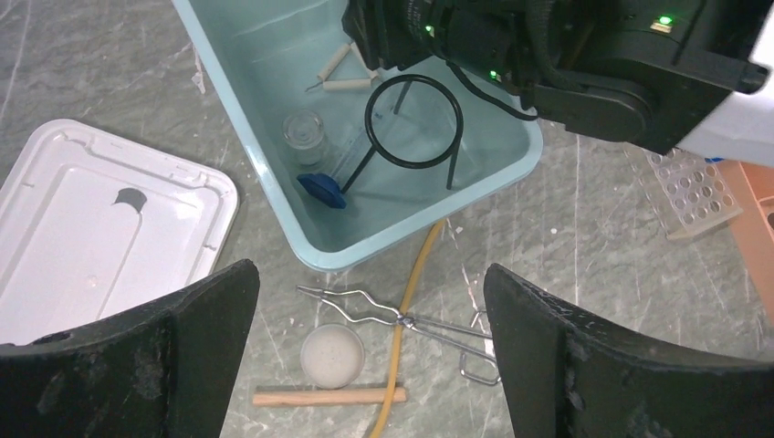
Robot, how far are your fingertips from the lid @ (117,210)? 14.8 inches.
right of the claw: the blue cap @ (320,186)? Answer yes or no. No.
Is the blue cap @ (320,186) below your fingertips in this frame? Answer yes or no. No.
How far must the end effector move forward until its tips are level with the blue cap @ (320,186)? 7.5 inches.
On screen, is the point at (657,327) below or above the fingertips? Below.
